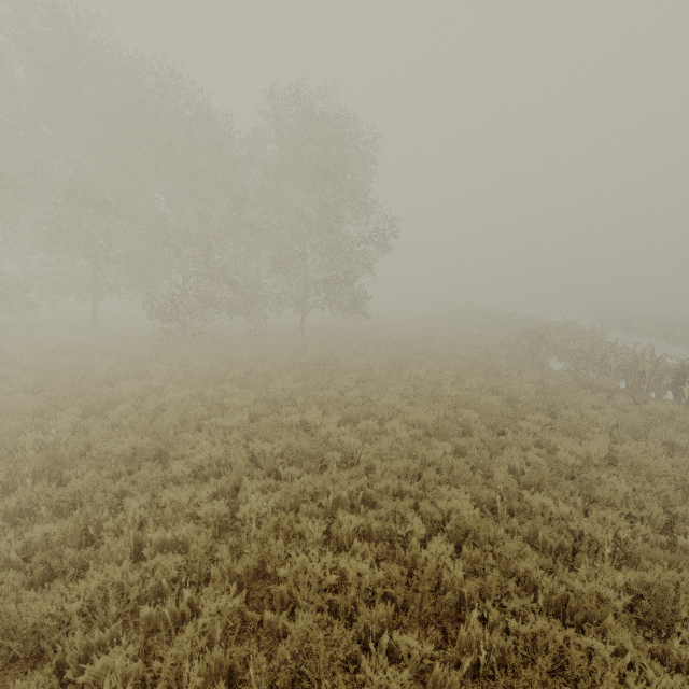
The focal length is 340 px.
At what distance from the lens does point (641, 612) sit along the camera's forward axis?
4.01 m

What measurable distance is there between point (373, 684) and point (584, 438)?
8.10 m

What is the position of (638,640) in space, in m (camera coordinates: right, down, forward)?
(3.06, 3.07, 3.58)

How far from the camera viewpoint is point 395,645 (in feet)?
12.4

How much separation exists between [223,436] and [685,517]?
9.01 m

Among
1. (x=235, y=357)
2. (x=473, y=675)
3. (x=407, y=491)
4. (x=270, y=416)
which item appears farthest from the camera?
(x=235, y=357)

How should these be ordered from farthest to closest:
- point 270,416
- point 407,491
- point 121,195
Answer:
point 121,195, point 270,416, point 407,491

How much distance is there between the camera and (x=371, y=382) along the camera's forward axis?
1256 cm

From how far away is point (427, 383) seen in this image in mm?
11953

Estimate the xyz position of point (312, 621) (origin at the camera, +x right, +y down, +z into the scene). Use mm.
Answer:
(-336, 2934, 3646)

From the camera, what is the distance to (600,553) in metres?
4.68

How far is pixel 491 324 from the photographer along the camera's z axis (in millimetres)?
34781

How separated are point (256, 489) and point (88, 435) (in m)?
4.74

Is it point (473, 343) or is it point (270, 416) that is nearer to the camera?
point (270, 416)

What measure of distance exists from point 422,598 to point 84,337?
889 inches

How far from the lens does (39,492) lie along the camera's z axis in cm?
555

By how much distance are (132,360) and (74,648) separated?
13860 mm

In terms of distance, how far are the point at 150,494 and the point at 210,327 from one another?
65.4ft

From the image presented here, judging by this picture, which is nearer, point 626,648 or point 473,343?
point 626,648

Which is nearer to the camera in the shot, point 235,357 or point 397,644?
point 397,644

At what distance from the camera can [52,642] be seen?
3568 millimetres

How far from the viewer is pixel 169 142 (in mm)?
16328

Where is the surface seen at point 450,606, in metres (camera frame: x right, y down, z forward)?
(1.26, 3.13, 4.11)
